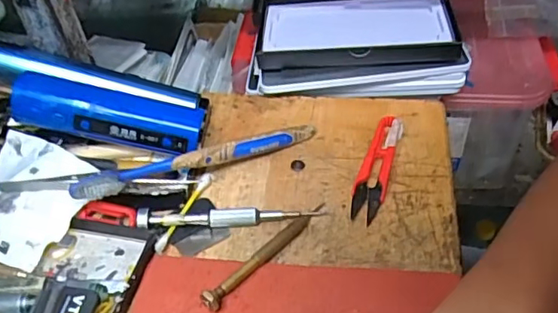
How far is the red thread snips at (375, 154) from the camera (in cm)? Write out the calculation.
Opposite edges: (399, 119), (366, 226)
Real size across the view: about 8.6 cm
Apparent size = sqrt((399 - 366)^2 + (226 - 119)^2) = 112 px
Focal length: about 550 px
Distance = focal length * real size / apparent size = 550 * 8.6 / 112 = 42.2 cm
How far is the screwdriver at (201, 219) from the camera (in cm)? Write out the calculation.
Opposite edges: (85, 204), (325, 215)
Real size across the view: about 16.7 cm
Apparent size = sqrt((325 - 85)^2 + (215 - 204)^2) = 240 px
Distance = focal length * real size / apparent size = 550 * 16.7 / 240 = 38.3 cm
